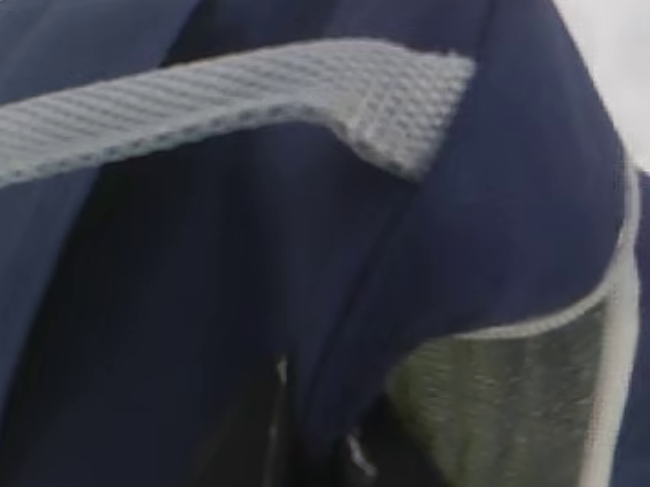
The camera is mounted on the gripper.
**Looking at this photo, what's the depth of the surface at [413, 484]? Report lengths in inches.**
Around 3.5 in.

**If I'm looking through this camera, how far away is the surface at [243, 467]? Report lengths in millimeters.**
Around 90 mm.

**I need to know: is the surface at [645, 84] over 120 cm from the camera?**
No.

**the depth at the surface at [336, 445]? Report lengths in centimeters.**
Around 9.6 cm.

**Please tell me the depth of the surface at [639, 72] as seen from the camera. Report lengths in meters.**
Around 0.494 m.

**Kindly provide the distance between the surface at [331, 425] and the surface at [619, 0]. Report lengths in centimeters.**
Around 45.8 cm.

